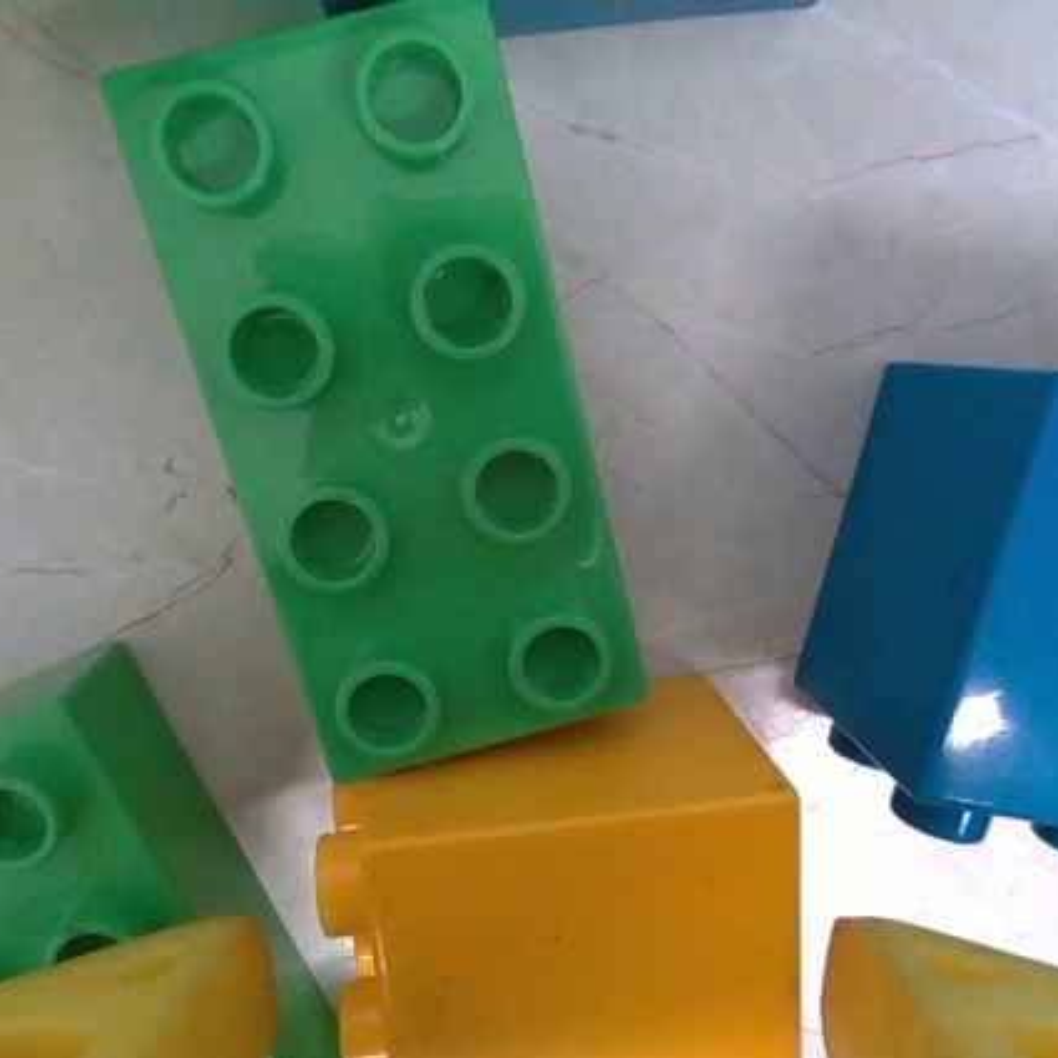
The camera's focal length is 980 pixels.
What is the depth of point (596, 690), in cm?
8.9
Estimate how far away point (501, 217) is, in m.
0.081
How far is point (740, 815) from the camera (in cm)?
8.5
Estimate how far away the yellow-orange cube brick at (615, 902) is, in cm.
8.8
